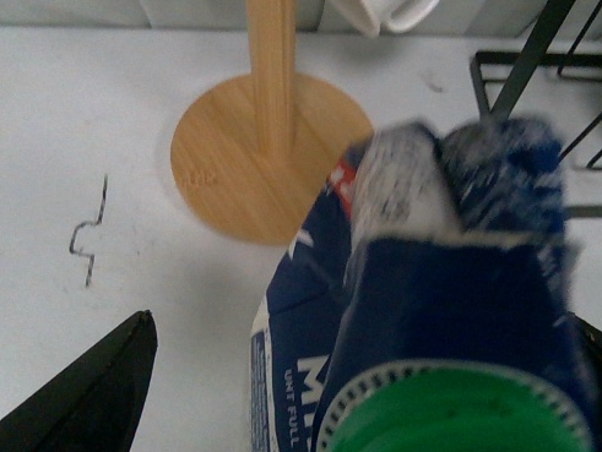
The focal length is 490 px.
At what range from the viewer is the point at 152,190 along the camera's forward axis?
29.6cm

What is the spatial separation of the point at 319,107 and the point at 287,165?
49 mm

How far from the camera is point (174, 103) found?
1.072ft

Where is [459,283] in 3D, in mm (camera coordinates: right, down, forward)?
(17, 6, 52)

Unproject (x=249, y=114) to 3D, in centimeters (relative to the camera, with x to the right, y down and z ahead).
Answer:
(-3.2, -7.0, 30.8)

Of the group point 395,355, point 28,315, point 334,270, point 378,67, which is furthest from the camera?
point 378,67

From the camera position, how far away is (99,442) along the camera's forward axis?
0.08 meters

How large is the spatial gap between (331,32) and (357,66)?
0.125 ft

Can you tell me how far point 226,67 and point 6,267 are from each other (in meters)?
0.19

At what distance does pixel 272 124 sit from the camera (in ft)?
0.86

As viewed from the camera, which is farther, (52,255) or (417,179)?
(52,255)

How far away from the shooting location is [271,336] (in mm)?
147

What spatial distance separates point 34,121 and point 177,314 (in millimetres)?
167

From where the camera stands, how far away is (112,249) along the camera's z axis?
0.910 feet

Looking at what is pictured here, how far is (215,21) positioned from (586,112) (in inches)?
10.46

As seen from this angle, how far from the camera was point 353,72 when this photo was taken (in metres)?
0.34

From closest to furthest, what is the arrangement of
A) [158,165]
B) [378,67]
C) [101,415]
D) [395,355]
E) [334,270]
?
[395,355], [101,415], [334,270], [158,165], [378,67]

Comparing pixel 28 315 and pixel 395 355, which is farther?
pixel 28 315

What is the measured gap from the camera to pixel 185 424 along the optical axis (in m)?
0.24

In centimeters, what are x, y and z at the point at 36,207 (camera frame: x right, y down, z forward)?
(-15.7, -1.1, 28.8)

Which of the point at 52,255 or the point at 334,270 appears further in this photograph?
the point at 52,255

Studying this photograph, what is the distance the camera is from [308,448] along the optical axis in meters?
0.13

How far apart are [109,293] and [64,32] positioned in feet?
0.69
